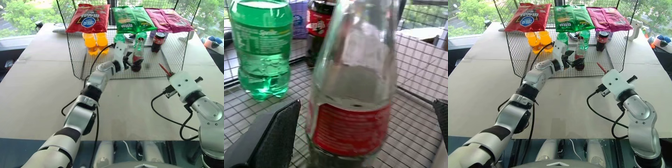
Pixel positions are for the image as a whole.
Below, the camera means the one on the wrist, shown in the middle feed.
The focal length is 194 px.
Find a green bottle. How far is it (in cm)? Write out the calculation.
Location: (260, 38)
Edge pixels: (233, 40), (292, 31)
Size in pixels = sqrt((292 - 233)^2 + (40 - 31)^2) = 60 px
Actual size: about 6.2 cm
Depth = focal length * actual size / size in pixels = 194 * 6.2 / 60 = 20.0 cm
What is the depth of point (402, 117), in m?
0.258
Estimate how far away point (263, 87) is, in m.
0.234
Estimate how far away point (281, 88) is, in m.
0.248
